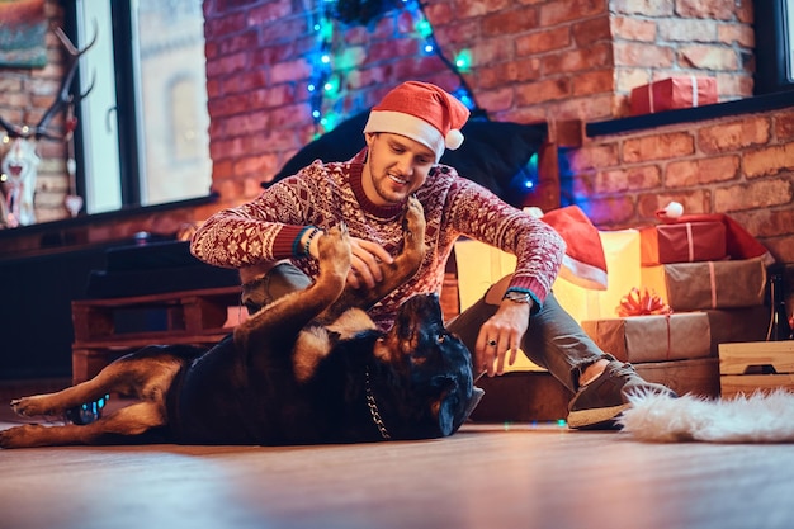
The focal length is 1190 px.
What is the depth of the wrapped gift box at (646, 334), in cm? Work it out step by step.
Opposite edges: (585, 331), (709, 321)
True size ~ 33.5 cm
Size in pixels = sqrt((709 - 585)**2 + (331 - 321)**2) = 124 px
Distance from the camera = focal length * true size / size in pixels = 1190 * 33.5 / 124 = 321.5 cm
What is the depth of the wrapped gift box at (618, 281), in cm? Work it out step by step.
Opposite edges: (640, 234), (570, 314)
True size ~ 31.8 cm
Size in pixels = sqrt((640 - 570)**2 + (314 - 234)**2) = 106 px
Distance from the camera = focal length * true size / size in pixels = 1190 * 31.8 / 106 = 357.0 cm
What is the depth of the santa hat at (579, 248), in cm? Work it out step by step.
Opposite edges: (569, 205), (596, 290)
True size ~ 25.1 cm
Size in pixels = sqrt((596 - 569)**2 + (290 - 205)**2) = 89 px
Distance from the camera = focal length * true size / size in pixels = 1190 * 25.1 / 89 = 335.6 cm
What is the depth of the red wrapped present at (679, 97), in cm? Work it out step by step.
Opposite edges: (629, 99), (717, 87)
True size ~ 29.3 cm
Size in pixels = sqrt((717 - 629)**2 + (99 - 87)**2) = 89 px
Distance from the camera = focal length * true size / size in pixels = 1190 * 29.3 / 89 = 391.8 cm
